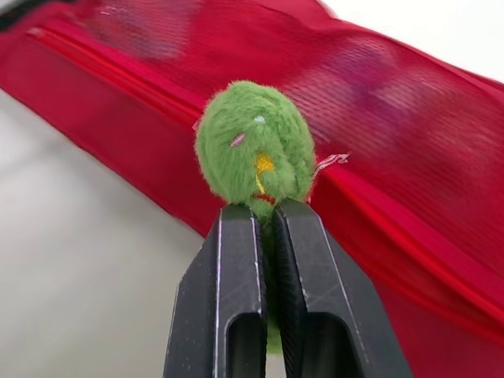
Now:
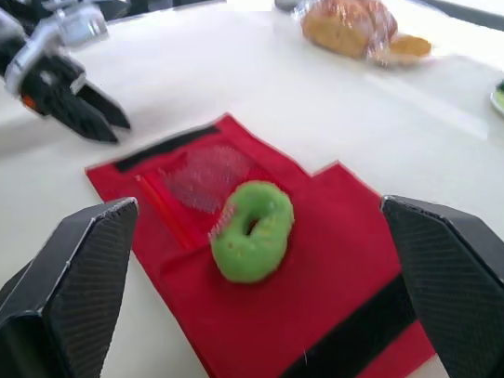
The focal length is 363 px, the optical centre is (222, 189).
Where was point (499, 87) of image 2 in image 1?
out of view
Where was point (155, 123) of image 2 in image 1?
out of view
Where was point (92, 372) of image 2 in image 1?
on the gripper
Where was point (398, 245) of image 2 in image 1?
on the gripper
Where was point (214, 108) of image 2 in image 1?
out of view
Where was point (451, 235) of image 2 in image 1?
on the gripper
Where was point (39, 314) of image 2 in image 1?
on the gripper
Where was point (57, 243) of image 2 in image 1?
on the gripper
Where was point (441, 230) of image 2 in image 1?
on the gripper
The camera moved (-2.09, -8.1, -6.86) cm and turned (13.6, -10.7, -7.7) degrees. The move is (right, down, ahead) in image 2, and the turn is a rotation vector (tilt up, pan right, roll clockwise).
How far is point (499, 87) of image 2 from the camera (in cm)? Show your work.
Match in image 1: out of view, so can't triangulate
Estimated depth ≈ 46.2 cm
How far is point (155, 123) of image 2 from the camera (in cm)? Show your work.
Match in image 1: out of view, so can't triangulate
Estimated depth ≈ 42.9 cm
